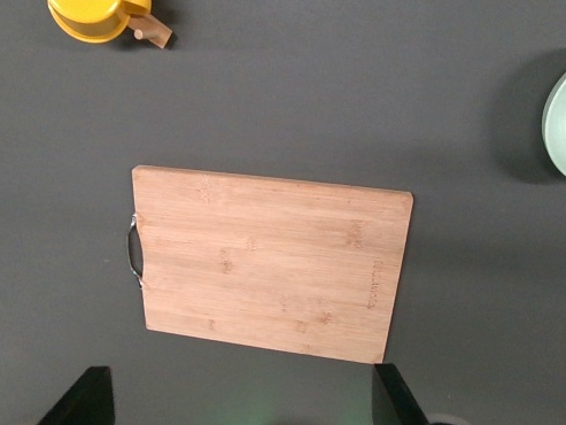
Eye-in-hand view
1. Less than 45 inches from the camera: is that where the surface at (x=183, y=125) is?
Yes
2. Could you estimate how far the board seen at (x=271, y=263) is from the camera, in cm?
Around 55 centimeters.
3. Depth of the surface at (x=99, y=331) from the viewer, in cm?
The surface at (x=99, y=331) sits about 65 centimeters away.
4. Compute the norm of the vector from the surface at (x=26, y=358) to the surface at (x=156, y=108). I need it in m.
Just about 0.48 meters.
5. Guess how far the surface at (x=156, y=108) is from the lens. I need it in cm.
Its depth is about 51 centimeters.
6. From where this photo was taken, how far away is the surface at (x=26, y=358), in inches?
Its depth is about 27 inches.
